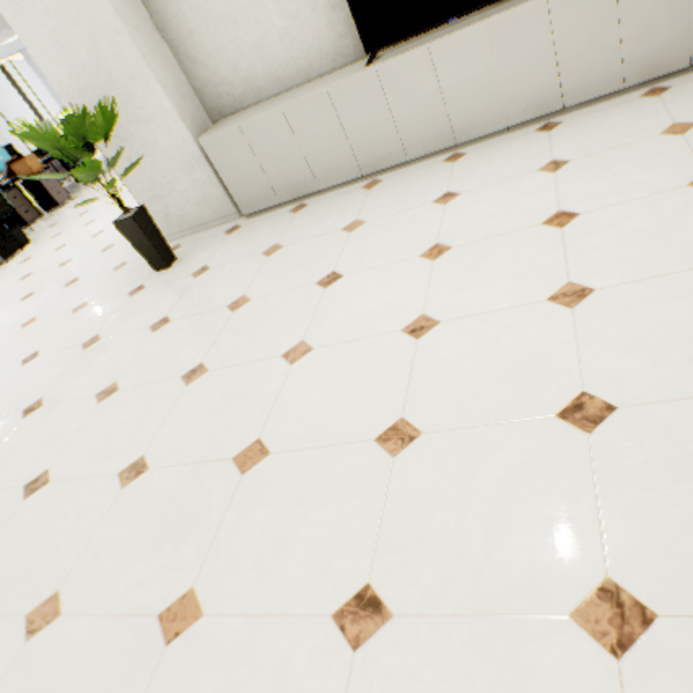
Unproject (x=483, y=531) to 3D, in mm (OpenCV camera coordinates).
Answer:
(457, 613, 1634)

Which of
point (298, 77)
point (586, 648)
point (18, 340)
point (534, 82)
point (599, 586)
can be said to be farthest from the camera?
point (18, 340)

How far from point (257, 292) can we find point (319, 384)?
4.78 feet

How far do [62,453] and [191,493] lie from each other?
1.29 meters

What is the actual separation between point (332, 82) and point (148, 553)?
3.78m

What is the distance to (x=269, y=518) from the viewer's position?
2110 mm

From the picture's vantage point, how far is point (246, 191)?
519 centimetres

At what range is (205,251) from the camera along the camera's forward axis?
5169 millimetres

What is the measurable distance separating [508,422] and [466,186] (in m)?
2.38

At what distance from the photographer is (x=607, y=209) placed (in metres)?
2.80

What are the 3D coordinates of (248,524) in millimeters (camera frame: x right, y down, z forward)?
(-395, 740, 2134)

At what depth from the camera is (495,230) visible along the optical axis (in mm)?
3144

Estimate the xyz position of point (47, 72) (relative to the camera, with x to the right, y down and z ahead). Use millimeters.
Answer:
(-2559, -2351, 5062)

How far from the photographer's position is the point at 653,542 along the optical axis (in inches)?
53.8

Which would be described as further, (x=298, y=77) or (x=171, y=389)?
(x=298, y=77)

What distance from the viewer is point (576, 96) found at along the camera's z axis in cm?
397

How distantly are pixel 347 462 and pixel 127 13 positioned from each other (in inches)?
173

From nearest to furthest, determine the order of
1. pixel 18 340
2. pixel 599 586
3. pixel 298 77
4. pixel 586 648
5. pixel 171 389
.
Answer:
pixel 586 648 < pixel 599 586 < pixel 171 389 < pixel 298 77 < pixel 18 340

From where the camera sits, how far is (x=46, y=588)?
238 cm

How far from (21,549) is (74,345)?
231 centimetres

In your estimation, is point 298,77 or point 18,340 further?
point 18,340

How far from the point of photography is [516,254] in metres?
2.84

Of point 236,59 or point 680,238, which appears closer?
point 680,238
